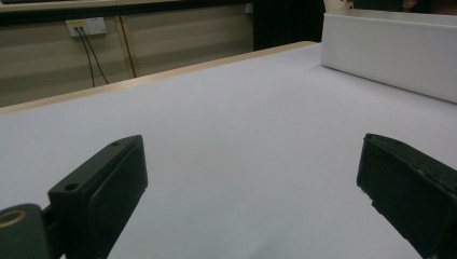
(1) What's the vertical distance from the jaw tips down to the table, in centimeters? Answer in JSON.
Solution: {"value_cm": 8.9}
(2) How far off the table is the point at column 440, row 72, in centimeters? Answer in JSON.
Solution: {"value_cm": 4.1}
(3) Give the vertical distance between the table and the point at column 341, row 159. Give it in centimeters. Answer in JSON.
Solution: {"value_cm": 0.0}
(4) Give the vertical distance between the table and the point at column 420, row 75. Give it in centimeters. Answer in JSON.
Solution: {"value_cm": 3.0}
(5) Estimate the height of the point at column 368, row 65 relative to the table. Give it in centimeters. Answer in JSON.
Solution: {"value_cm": 2.6}
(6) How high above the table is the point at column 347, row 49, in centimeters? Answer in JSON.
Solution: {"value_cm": 4.3}
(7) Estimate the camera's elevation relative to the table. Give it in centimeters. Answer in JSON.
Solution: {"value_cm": 16.0}
